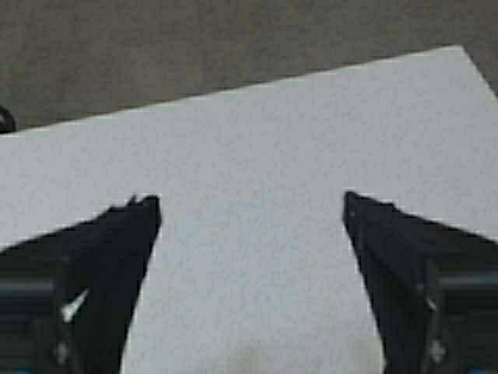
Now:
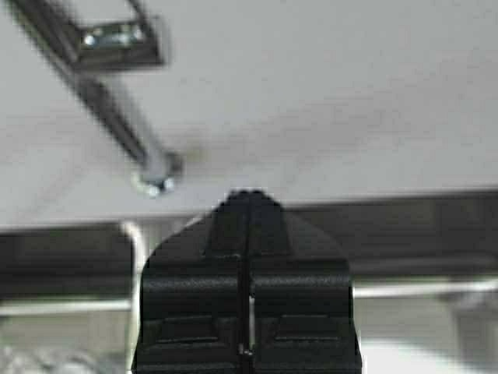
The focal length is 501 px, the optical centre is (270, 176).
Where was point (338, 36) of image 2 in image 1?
[269, 253]
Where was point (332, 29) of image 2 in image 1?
[262, 244]
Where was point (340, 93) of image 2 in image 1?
[275, 334]
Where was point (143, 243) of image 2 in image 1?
out of view
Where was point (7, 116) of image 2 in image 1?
out of view
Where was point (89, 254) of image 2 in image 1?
out of view
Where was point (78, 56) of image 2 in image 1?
out of view
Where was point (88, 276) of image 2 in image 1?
out of view
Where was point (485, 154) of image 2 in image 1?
out of view
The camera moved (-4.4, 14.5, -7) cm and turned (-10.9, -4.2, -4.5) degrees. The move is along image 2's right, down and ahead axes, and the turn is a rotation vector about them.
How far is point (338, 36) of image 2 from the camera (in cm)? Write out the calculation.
Same point in image 1: (269, 253)
Lens distortion: small
With the camera's turn undone = (269, 253) rotated by (10.9, 4.2, 4.5) degrees = (303, 158)
Shift in y = 158 − 36 = 122 px
Pixels from centre = 158 − 176 = -18 px
Depth = (focal length × move down − pixels from centre × move ahead) / shift = (501 × 14.5 − (-18) × (-7)) / 122 = (7264.5 − 126) / 122 = 7138.5 / 122 = 58.5 cm
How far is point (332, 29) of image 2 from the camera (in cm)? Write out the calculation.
Same point in image 1: (262, 244)
Lens distortion: small
With the camera's turn undone = (262, 244) rotated by (10.9, 4.2, 4.5) degrees = (297, 149)
Shift in y = 149 − 29 = 120 px
Pixels from centre = 149 − 176 = -27 px
Depth = (focal length × move down − pixels from centre × move ahead) / shift = (501 × 14.5 − (-27) × (-7)) / 120 = (7264.5 − 189) / 120 = 7075.5 / 120 = 59.0 cm
